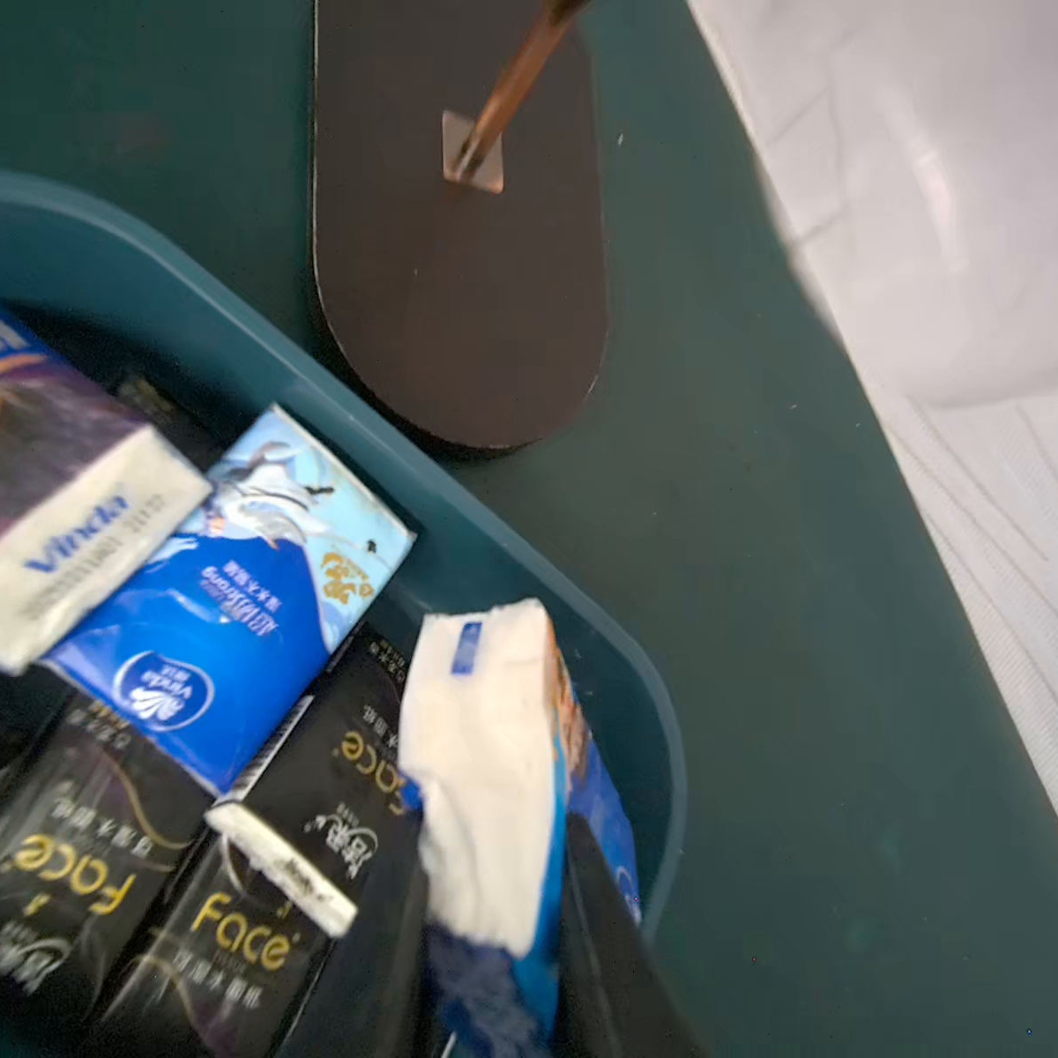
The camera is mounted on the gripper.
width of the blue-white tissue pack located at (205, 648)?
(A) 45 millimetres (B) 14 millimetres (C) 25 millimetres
A
